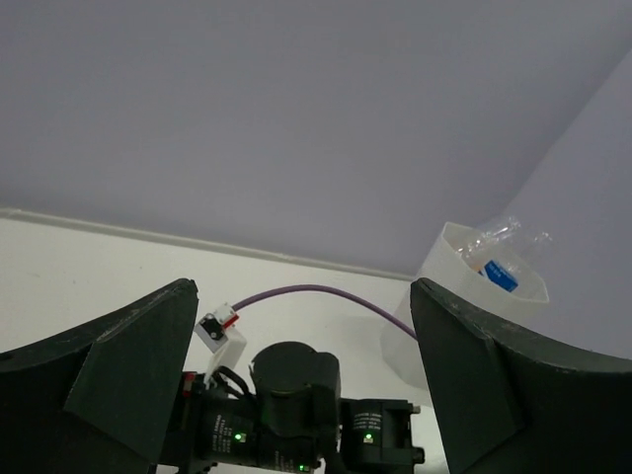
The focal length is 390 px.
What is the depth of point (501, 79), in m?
0.801
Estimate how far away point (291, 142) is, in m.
0.771
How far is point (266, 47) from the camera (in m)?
0.647
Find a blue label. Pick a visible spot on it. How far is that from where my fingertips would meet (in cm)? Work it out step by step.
Where the fingertips would meet: pixel (303, 284), depth ≈ 14.9 cm
Blue label: pixel (495, 272), depth ≈ 68.6 cm
Ahead = object depth − fingertip depth = 68.6 − 14.9 = 53.7 cm
Right of the fingertips ≈ 32.0 cm
Down from the fingertips ≈ 3.6 cm
Distance = √(ahead² + right² + down²) = √(53.7² + 32.0² + 3.6²) = 62.6 cm
